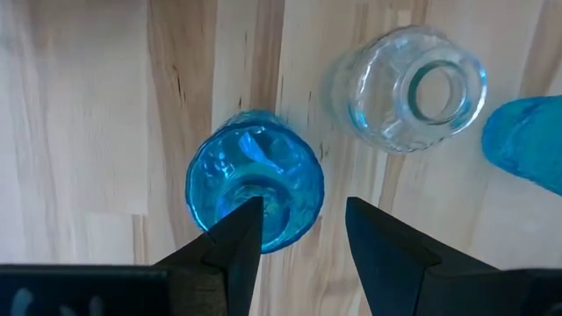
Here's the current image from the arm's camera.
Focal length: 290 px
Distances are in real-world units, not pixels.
Say how far the spot at <351, 32> is from the spot at <428, 54>.
3.7 inches
Find out if the spot at <91, 147> is farther than 3 inches from the camera
Return a boolean.
True
From the camera's point of view, is the spot at <351, 32> or the spot at <428, 54> farther away?
The spot at <351, 32>
In this picture, how far from the camera is the spot at <172, 211>?
8.4 inches
Depth of the spot at <391, 234> from the viewer?
2.9 inches
What distance separates the spot at <344, 129> from the camera?
8.3 inches
